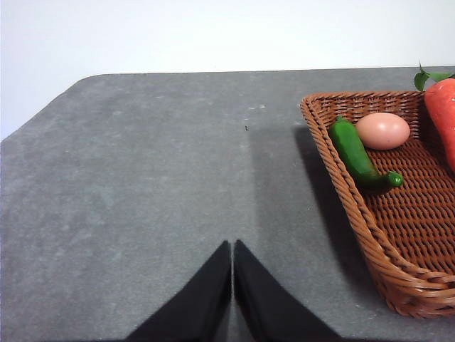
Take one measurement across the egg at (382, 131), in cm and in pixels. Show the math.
Actual size: about 4.3 cm
Edges: (380, 112), (385, 149)
Size in the image = sqrt((385 - 380)^2 + (149 - 112)^2) = 37 px
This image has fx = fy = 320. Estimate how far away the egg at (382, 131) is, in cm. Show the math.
Distance from the camera = focal length * actual size / size in the image = 320 * 4.3 / 37 = 37.2 cm
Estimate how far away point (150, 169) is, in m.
0.38
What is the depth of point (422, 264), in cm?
24.5
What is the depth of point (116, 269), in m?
0.26
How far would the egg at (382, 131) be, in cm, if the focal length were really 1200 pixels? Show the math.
Distance from the camera = focal length * actual size / size in the image = 1200 * 4.3 / 37 = 139.5 cm
